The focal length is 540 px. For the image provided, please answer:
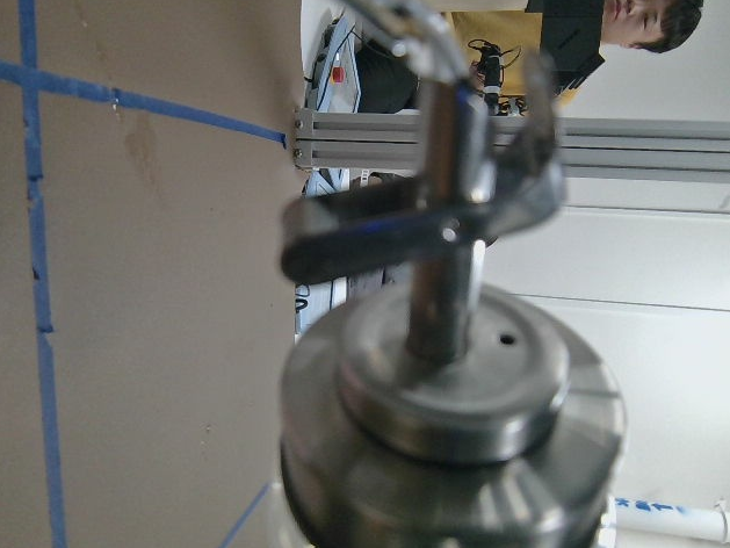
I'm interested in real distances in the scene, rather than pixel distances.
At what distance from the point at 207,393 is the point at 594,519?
396mm

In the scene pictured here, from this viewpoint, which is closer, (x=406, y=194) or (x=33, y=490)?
(x=406, y=194)

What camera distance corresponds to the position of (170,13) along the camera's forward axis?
1.232 ft

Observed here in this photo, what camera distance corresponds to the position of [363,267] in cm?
13.1

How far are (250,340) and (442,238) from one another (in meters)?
0.454

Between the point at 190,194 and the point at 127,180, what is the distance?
0.079m

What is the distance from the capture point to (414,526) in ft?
0.400

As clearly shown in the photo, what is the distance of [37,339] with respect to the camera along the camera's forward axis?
11.10 inches

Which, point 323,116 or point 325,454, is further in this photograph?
point 323,116

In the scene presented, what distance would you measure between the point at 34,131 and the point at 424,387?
0.246 meters

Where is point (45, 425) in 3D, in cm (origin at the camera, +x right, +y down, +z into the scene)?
(-17.3, 8.2, 29.2)

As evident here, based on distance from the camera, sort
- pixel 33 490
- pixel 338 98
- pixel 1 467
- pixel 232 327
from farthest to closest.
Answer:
pixel 338 98 → pixel 232 327 → pixel 33 490 → pixel 1 467

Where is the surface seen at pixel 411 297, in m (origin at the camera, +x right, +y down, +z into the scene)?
(0.013, 0.006, 0.145)

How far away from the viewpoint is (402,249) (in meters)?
0.130

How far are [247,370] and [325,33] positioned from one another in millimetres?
746

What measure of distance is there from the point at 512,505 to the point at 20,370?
0.840ft

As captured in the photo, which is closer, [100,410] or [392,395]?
[392,395]

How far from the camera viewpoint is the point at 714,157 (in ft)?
1.767

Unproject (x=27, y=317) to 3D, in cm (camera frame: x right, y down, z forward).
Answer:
(-17.2, 2.2, 27.4)

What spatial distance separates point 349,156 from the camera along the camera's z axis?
2.004 feet

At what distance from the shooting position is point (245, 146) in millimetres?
512

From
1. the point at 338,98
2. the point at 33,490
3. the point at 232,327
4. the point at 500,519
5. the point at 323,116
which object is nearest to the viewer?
the point at 500,519

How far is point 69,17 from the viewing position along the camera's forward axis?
0.936 ft
